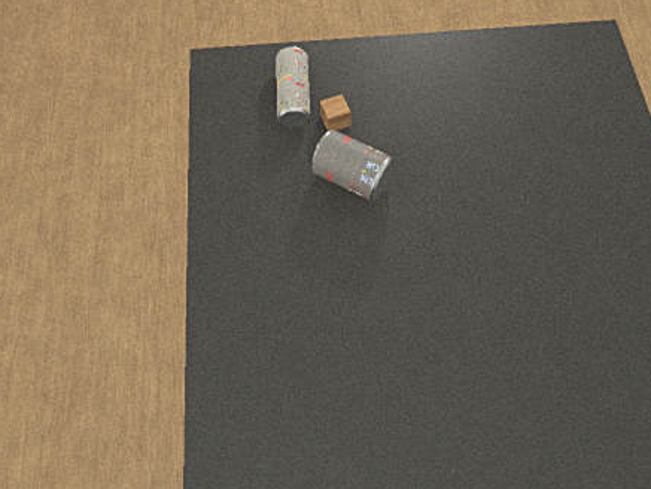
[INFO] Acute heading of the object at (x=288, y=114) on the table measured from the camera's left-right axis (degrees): 87
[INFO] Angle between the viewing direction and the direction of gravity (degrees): 27
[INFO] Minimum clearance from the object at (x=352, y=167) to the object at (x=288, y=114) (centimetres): 5.7
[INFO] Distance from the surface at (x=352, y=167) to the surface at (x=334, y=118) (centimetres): 12.2
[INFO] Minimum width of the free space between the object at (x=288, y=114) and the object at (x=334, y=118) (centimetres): 1.7
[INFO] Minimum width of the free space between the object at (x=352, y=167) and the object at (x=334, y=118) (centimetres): 3.2
